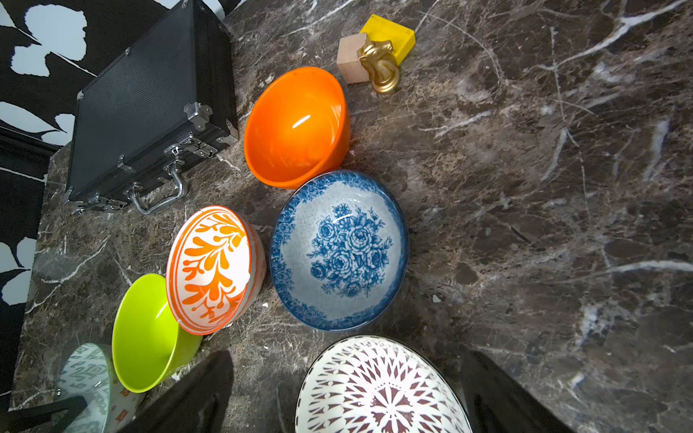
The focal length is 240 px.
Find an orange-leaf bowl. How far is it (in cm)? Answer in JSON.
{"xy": [214, 267], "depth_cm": 27.9}
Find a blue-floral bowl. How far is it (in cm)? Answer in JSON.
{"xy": [338, 248], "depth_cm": 23.7}
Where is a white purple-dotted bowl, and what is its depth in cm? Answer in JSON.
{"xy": [378, 393], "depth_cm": 19.5}
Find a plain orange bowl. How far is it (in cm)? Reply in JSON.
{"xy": [296, 125], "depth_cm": 26.4}
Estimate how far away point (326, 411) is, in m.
0.186
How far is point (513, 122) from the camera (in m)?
0.205
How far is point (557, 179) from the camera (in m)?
0.186
